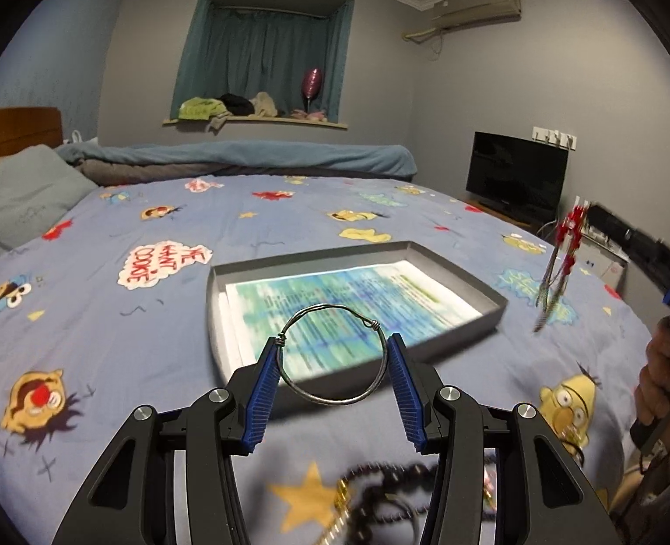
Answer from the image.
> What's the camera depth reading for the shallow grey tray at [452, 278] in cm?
About 33.4 cm from the camera.
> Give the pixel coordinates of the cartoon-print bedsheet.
[117, 338]
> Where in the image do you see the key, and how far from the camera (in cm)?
This image doesn't seem to have a key in it.
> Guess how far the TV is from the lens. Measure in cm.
126.1 cm from the camera.
